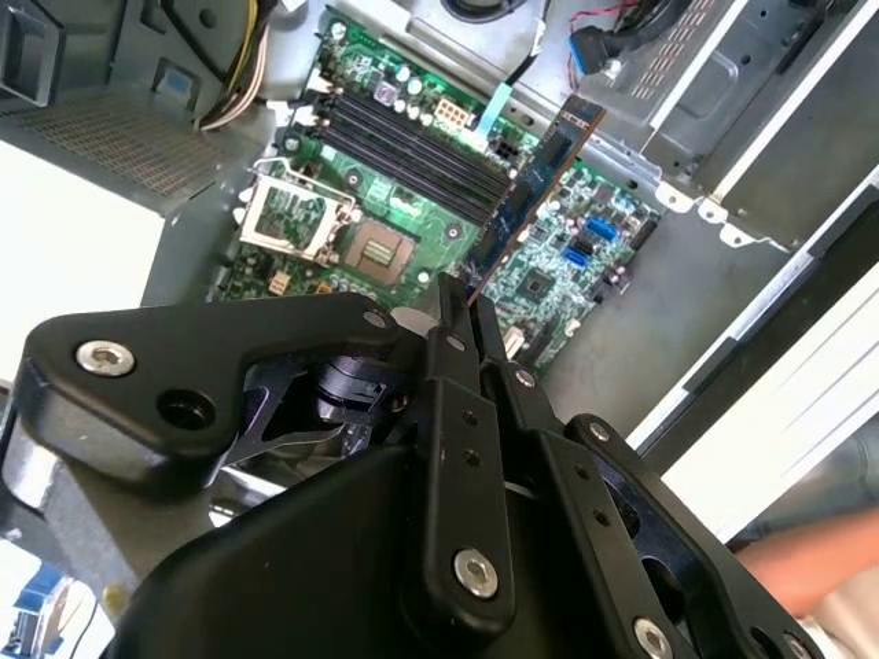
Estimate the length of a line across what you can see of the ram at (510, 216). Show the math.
Real size ~ 5.6 cm
Opposite edges: (468, 278), (589, 103)
Size in the image = sqrt((589 - 468)**2 + (278 - 103)**2) = 213 px
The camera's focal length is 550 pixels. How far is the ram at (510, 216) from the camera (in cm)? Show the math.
Depth = focal length * real size / size in the image = 550 * 5.6 / 213 = 14.5 cm
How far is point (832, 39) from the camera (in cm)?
21.0
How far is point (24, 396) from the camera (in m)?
0.064
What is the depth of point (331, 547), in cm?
6.4
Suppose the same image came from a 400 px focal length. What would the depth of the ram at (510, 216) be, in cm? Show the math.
Depth = focal length * real size / size in the image = 400 * 5.6 / 213 = 10.5 cm
